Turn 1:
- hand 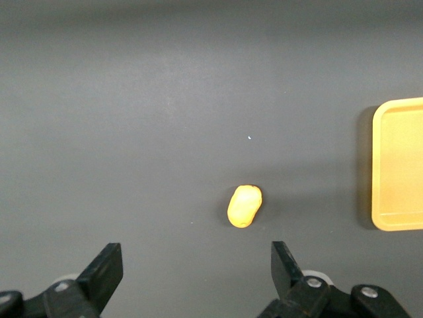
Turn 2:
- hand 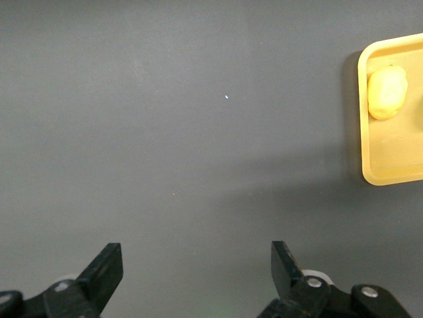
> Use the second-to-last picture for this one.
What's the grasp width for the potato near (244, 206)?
6.0 centimetres
